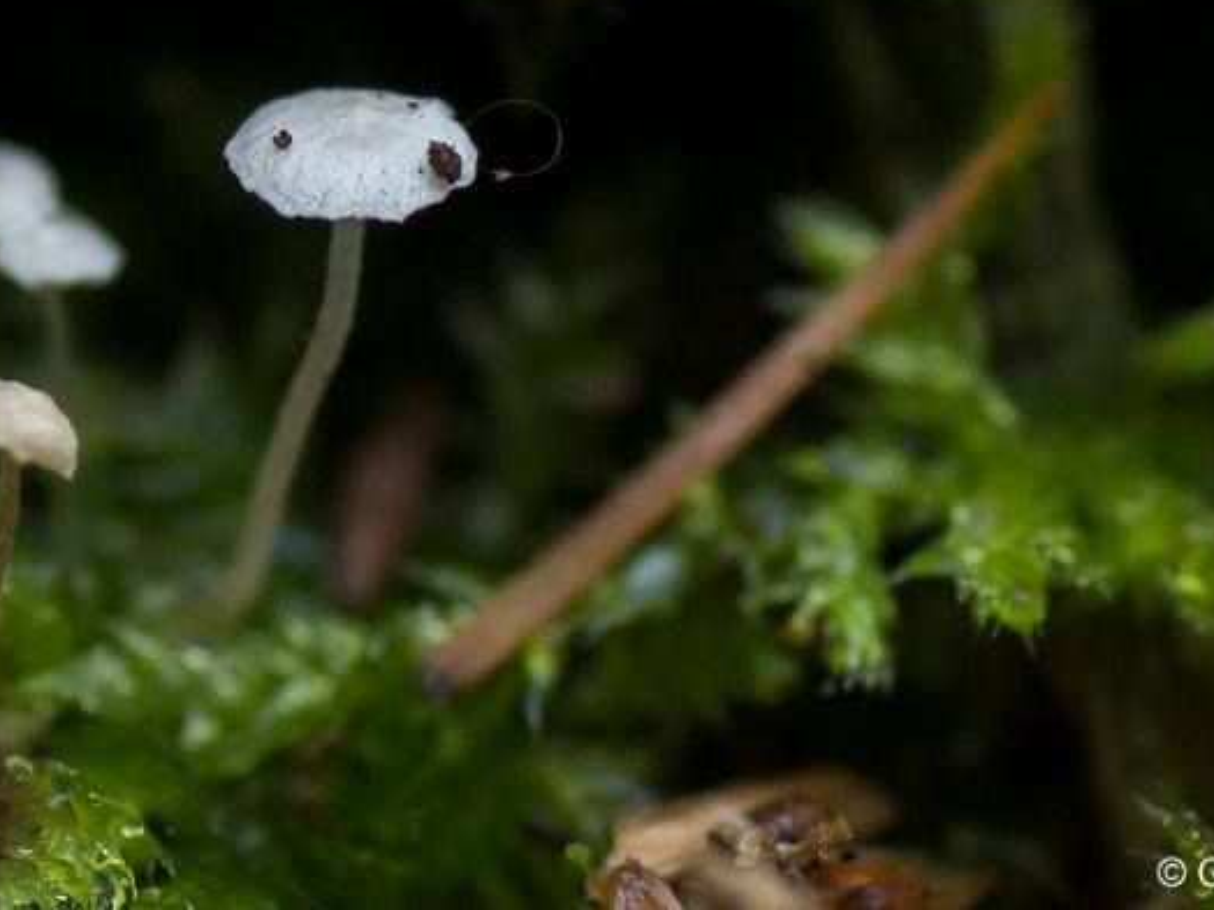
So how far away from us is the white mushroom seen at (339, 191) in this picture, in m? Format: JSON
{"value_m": 0.108}

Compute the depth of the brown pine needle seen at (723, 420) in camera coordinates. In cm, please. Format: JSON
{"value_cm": 13.2}

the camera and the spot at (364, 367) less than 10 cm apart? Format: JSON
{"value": false}

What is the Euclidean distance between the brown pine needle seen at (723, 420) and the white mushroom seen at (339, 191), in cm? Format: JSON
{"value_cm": 3.1}

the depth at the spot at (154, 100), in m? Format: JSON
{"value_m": 0.156}

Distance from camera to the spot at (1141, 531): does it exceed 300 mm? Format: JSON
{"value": false}

